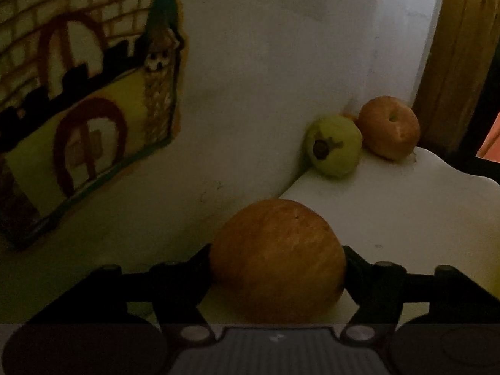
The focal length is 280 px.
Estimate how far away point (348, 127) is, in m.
0.23
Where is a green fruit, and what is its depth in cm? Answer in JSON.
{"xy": [333, 141], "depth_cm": 22.0}
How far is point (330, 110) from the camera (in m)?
0.25
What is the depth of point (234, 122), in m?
0.14
